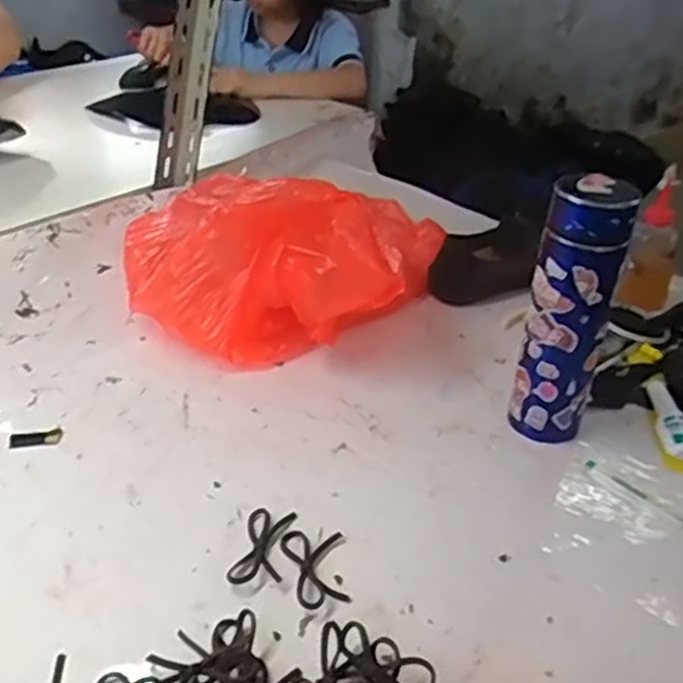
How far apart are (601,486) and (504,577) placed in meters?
0.128

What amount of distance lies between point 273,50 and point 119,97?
29.5 centimetres

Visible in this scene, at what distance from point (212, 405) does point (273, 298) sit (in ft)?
0.381

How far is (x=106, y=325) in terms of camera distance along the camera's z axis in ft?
2.452

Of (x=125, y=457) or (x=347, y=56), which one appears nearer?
(x=125, y=457)

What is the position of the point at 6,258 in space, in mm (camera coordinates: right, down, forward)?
(-331, -82, 715)

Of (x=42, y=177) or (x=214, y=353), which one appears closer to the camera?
(x=214, y=353)

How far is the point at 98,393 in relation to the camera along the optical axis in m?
0.661

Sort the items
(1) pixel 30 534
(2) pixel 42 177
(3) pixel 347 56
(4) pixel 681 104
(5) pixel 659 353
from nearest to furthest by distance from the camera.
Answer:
1. (1) pixel 30 534
2. (5) pixel 659 353
3. (2) pixel 42 177
4. (3) pixel 347 56
5. (4) pixel 681 104

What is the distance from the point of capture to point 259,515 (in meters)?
0.536

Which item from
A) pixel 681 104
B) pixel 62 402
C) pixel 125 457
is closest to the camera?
pixel 125 457

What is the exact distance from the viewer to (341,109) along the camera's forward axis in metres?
1.103

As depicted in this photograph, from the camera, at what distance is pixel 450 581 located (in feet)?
1.637

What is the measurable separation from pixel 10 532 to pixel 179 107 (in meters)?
0.504

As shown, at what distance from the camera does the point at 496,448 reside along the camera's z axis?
0.622 m

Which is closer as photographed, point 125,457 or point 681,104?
point 125,457

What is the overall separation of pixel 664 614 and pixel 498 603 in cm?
11.2

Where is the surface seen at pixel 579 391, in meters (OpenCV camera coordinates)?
(0.198, 0.042, 0.597)

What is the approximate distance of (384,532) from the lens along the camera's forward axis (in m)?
0.536

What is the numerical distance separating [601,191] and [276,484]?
33.1cm

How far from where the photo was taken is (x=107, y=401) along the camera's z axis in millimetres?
650

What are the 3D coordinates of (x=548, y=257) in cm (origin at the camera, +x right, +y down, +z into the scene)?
(15.8, -6.5, 55.1)

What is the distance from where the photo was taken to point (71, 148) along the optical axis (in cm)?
96.2
